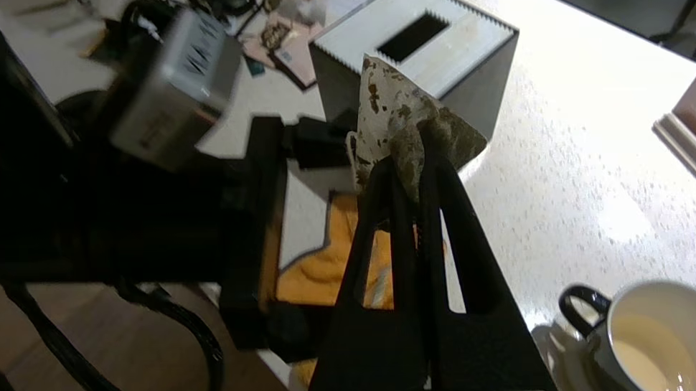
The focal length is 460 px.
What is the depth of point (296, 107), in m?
0.58
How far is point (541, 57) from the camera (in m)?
0.60
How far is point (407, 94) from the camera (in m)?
0.11
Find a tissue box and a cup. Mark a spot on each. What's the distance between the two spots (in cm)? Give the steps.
Tissue box: pixel (438, 39), depth ≈ 40.9 cm
Cup: pixel (670, 352), depth ≈ 36.4 cm
Difference across the image ≈ 32.0 cm
Depth difference = 40.9 - 36.4 = 4.5 cm
Straight-line distance = √(difference across the image² + depth difference²) = √(32.0² + 4.5²) = 32.3 cm
